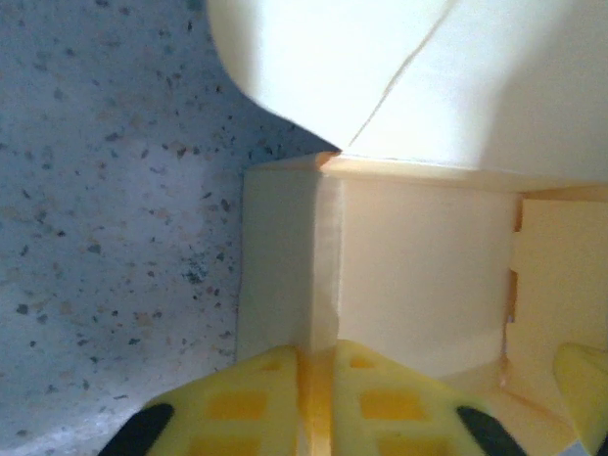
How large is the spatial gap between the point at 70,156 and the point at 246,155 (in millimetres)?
44

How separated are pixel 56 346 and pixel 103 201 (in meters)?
0.037

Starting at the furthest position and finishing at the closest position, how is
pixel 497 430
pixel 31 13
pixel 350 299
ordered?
1. pixel 350 299
2. pixel 31 13
3. pixel 497 430

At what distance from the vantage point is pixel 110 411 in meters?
0.101

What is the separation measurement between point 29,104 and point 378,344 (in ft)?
0.429

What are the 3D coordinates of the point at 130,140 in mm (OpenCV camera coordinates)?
(-43, -22, 95)

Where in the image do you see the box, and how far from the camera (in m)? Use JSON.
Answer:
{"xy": [425, 284], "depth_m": 0.156}

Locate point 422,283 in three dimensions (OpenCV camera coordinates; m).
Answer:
(0.048, 0.022, 0.155)

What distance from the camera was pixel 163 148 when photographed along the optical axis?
99 mm

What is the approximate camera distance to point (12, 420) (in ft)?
0.294

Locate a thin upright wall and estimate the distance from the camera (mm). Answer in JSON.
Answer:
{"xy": [323, 264], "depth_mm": 81}

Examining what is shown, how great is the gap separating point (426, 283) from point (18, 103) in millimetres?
144

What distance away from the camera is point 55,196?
0.088 meters

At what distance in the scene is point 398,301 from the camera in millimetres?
149

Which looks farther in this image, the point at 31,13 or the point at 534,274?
the point at 534,274

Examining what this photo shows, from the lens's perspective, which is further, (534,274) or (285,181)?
(534,274)

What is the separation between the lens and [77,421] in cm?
9.7

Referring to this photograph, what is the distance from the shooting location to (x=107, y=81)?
91 mm

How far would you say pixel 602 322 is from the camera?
0.153 meters
